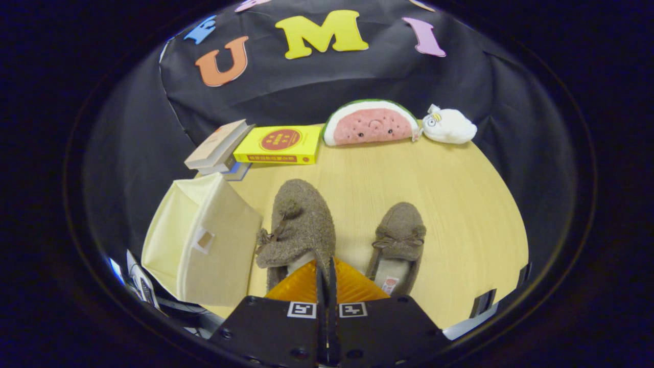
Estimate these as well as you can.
What's the depth to the cream fabric storage box located at (x=204, y=240)? No need to be exact. Reply in plain English.
The estimated depth of the cream fabric storage box located at (x=204, y=240) from the camera is 17 cm.
What's the depth to the plush watermelon slice located at (x=370, y=122)? No need to be exact. Reply in plain English.
The estimated depth of the plush watermelon slice located at (x=370, y=122) from the camera is 44 cm.
What's the depth to the yellow box located at (x=280, y=144)? No need to be exact. Reply in plain English.
The estimated depth of the yellow box located at (x=280, y=144) from the camera is 48 cm.
What's the depth to the spot at pixel (x=275, y=100)? No need to be exact. Reply in plain English.
The estimated depth of the spot at pixel (x=275, y=100) from the camera is 66 cm.
